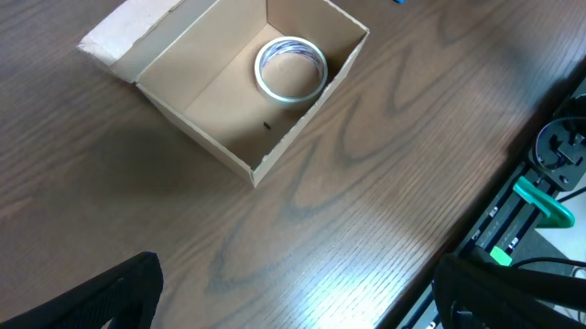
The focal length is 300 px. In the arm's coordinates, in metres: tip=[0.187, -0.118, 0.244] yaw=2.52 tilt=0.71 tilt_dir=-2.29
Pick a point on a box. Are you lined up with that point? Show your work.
Box: pixel (179, 46)
Where the gripper would land, going straight down: (274, 247)
Error right in the image ≈ -0.099 m
Error up in the image ≈ 0.192 m
Image right, in the arm's axes = (cos(yaw), sin(yaw)) = (cos(2.52), sin(2.52)) = (-0.813, 0.582)
Image up, in the arm's axes = (-sin(yaw), cos(yaw)) = (-0.582, -0.813)
Move = error right * image right + error up * image up = -0.099 * (-0.813, 0.582) + 0.192 * (-0.582, -0.813) = (-0.031, -0.214) m
New position = tip + move = (0.187, -0.118) + (-0.031, -0.214) = (0.156, -0.332) m
Distance to move = sqrt((-0.031)^2 + (-0.214)^2) = 0.216 m
Lined up (within 0.02 m)? 0.216 >= 0.02, so no
